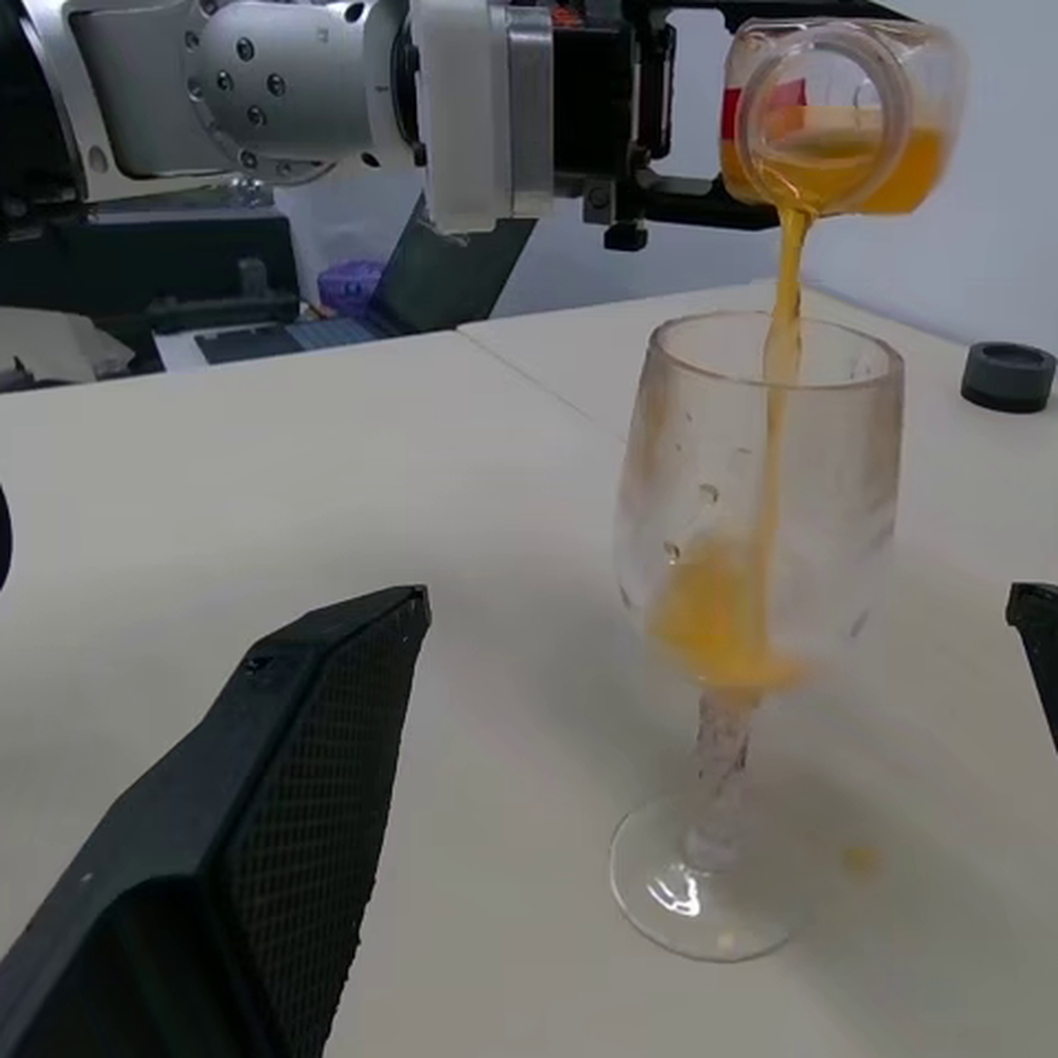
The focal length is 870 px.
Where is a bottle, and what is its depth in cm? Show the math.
Location: (843, 109)
Endpoints: (721, 116), (959, 116)
Apparent size = 959 − 721 = 238 px
Actual size ≈ 5.3 cm
Distance from the camera = focal length × actual size / apparent size = 870 × 5.3 / 238 = 19.4 cm
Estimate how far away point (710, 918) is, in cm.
25.8
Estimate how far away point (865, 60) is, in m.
0.180
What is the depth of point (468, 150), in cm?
22.6
